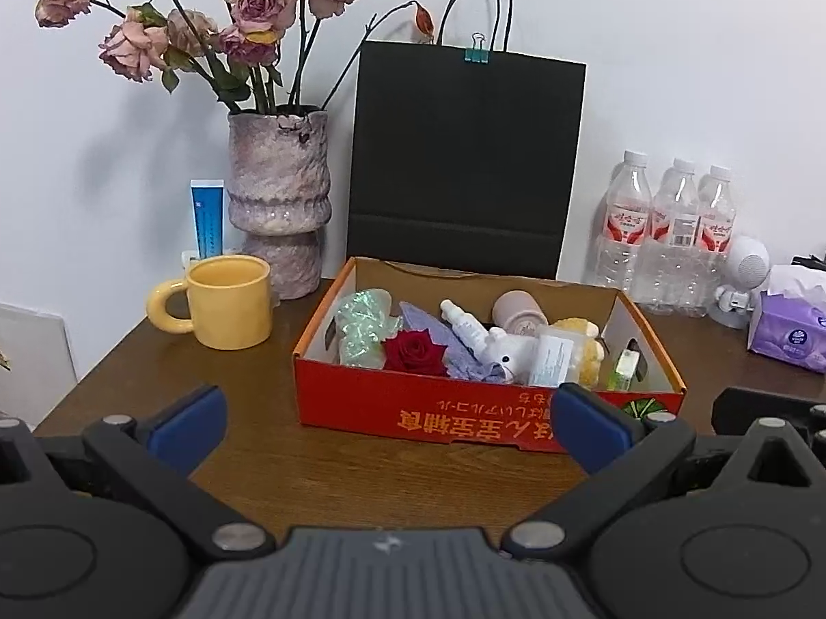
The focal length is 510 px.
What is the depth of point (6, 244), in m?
0.817
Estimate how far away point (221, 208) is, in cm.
65.4
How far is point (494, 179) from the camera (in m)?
0.569
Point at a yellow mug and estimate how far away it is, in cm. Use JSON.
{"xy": [229, 292], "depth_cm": 51.5}
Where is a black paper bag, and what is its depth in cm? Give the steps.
Position in the image: (464, 153)
Edge pixels: (353, 145), (573, 171)
Size in the image = √((573 − 353)² + (171 − 145)²) = 222 px
Actual size ≈ 25.4 cm
Depth = focal length × actual size / size in the image = 510 × 25.4 / 222 = 58.4 cm
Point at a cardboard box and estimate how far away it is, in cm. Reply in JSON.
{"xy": [358, 400], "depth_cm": 40.7}
